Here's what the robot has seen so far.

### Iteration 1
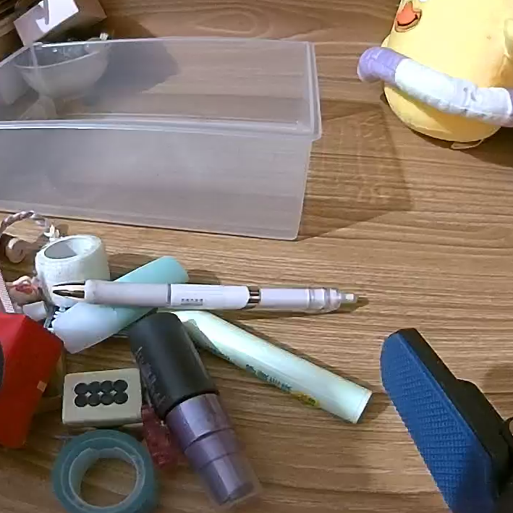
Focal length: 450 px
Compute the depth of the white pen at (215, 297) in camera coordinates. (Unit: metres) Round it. 0.21 m.

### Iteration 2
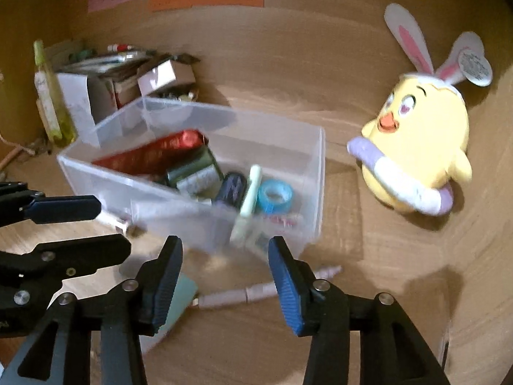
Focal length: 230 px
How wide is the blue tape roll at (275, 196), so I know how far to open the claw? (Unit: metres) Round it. 0.04 m.
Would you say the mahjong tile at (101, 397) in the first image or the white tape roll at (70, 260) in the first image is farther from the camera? The white tape roll.
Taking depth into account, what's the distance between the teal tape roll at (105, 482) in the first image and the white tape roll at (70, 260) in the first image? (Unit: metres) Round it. 0.11 m.
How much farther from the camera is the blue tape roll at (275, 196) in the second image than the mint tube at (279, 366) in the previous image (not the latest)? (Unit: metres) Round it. 0.06 m.
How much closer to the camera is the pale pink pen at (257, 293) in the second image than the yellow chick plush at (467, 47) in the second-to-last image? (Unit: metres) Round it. 0.09 m.
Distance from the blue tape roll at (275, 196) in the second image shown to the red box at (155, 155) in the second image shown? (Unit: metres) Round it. 0.14 m.
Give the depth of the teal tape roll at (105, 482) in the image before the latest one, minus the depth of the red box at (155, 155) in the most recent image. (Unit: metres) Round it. -0.08 m.
